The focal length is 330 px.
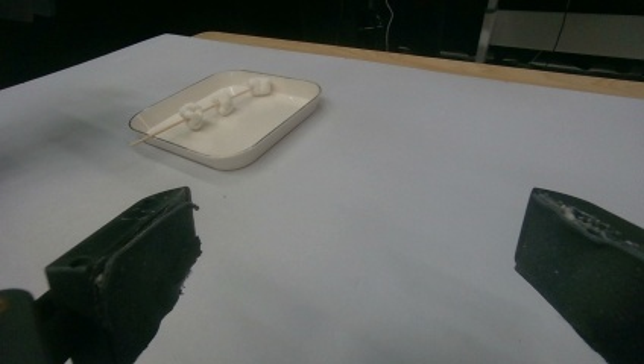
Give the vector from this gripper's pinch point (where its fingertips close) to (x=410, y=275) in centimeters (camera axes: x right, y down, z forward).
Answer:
(4.2, 4.4, 7.2)

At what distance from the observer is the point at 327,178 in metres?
0.26

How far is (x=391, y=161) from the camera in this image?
26.4cm

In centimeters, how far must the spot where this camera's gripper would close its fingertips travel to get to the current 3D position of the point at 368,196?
12.6

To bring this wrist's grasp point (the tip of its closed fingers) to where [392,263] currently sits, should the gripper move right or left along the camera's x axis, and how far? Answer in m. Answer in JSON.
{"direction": "right", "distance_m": 0.033}

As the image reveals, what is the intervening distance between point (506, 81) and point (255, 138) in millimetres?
294

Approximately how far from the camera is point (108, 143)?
32.2 centimetres

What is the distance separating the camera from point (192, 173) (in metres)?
0.27

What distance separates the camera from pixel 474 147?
0.27m

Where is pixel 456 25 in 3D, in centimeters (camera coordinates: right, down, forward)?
(64.6, -75.3, 155.9)

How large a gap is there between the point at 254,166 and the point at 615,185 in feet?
0.86

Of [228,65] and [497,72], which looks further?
[228,65]

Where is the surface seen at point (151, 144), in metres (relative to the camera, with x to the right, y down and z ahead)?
(-0.157, -0.035, 0.304)

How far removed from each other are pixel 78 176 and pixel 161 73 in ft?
0.76

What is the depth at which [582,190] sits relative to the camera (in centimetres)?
22.2

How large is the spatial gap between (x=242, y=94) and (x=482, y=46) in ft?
4.84

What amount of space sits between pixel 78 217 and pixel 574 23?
1679 millimetres

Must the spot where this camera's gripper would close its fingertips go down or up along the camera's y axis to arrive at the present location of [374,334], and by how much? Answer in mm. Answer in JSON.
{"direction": "down", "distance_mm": 66}

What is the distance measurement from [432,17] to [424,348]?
1.76 m

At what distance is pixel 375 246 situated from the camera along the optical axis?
20.2 cm

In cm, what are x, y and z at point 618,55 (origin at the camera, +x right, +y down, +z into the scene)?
(113.9, -48.8, 125.2)

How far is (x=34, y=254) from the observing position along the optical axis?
219 millimetres

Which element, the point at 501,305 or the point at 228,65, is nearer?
the point at 501,305

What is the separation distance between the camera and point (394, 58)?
48.3 centimetres

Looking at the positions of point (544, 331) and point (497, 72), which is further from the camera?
point (497, 72)

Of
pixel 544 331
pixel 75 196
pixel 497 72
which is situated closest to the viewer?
pixel 544 331

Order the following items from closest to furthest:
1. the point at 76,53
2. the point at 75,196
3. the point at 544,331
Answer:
1. the point at 544,331
2. the point at 75,196
3. the point at 76,53
